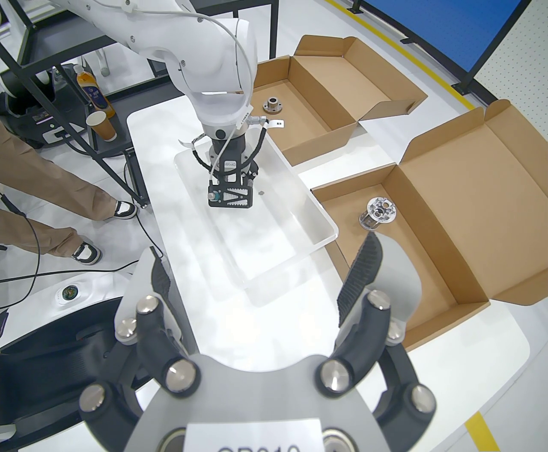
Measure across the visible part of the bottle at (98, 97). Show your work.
Real span: about 22.5 cm
Edges: (74, 65), (112, 116)
Span in pixels = sqrt((112 - 74)^2 + (116 - 65)^2) = 64 px
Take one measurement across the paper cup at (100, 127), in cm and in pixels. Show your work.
Real span: about 11.7 cm
Edges: (92, 112), (108, 141)
Span in pixels = sqrt((108 - 92)^2 + (141 - 112)^2) = 33 px
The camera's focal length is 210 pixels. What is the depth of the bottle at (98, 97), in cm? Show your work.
Depth = focal length * real span / span in pixels = 210 * 22.5 / 64 = 73.8 cm
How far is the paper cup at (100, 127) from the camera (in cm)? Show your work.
Depth = focal length * real span / span in pixels = 210 * 11.7 / 33 = 74.5 cm
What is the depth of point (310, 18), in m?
1.966
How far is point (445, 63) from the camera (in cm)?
159.5
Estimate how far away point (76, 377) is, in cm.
54.7
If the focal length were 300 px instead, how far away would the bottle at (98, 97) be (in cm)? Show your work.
Depth = focal length * real span / span in pixels = 300 * 22.5 / 64 = 105.5 cm
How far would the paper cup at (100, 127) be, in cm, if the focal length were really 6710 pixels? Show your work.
Depth = focal length * real span / span in pixels = 6710 * 11.7 / 33 = 2379.0 cm
